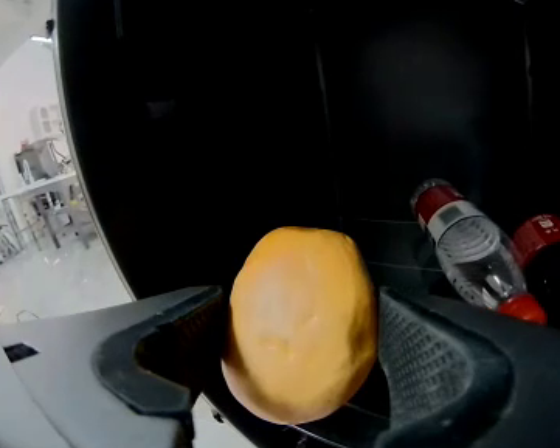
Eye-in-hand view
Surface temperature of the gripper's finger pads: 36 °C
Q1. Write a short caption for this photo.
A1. Gripper at work near a dark surface

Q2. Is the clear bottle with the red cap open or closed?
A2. The clear bottle is closed, with its red cap on.

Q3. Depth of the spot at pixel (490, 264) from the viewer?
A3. 16.4 cm

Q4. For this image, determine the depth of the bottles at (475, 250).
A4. 17.9 cm

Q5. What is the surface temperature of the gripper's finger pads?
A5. The surface temperature of the gripper's finger pads is 36 °C.

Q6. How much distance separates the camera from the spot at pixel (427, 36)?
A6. 20.2 cm

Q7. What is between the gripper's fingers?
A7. A rounded yellow-orange object that looks like a fruit is between the fingers.

